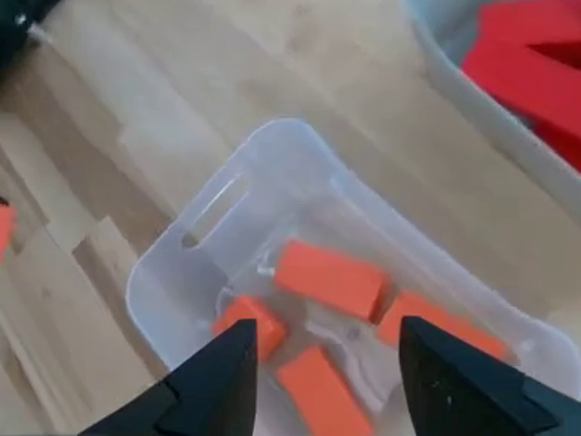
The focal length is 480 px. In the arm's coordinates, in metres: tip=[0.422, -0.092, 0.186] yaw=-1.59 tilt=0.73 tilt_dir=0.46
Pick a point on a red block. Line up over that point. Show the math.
Red block: pixel (549, 23)
Where the gripper would land: (430, 368)
Gap right in the image ≈ 0.082 m
Gap up in the image ≈ 0.187 m
Image right, in the arm's axes = (cos(yaw), sin(yaw)) = (cos(-1.59), sin(-1.59)) = (-0.019, -1.000)
Image up, in the arm's axes = (-sin(yaw), cos(yaw)) = (1.000, -0.019)
Move = gap right × image right + gap up × image up = 0.082 × (-0.019, -1.000) + 0.187 × (1.000, -0.019) = (0.185, -0.086) m
Target = tip + move = (0.422, -0.092) + (0.185, -0.086) = (0.607, -0.178) m
Distance to move = √(0.185² + (-0.086)²) = 0.204 m
Lined up already (within 0.02 m)? 0.204 ≥ 0.02, so no
